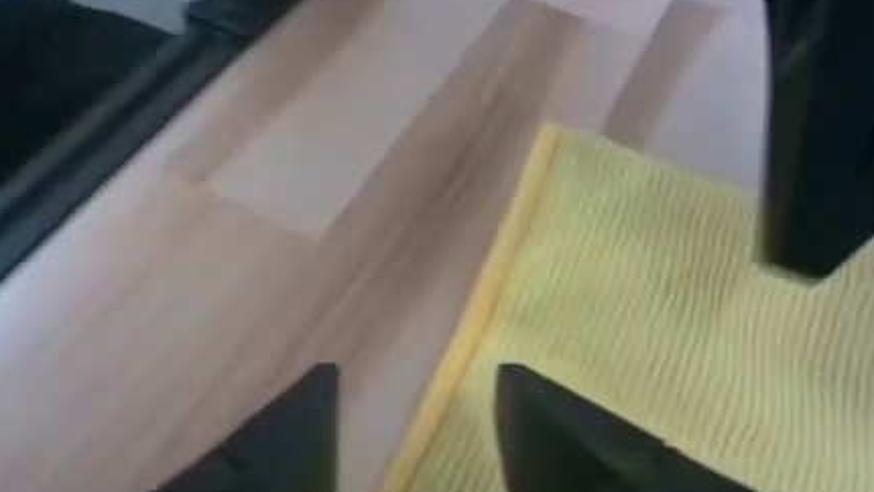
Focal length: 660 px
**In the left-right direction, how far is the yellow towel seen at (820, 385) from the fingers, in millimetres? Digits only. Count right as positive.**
83

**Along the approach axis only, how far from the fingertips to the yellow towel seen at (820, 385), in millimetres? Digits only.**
19

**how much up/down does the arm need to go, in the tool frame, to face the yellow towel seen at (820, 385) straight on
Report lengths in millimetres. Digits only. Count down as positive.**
11

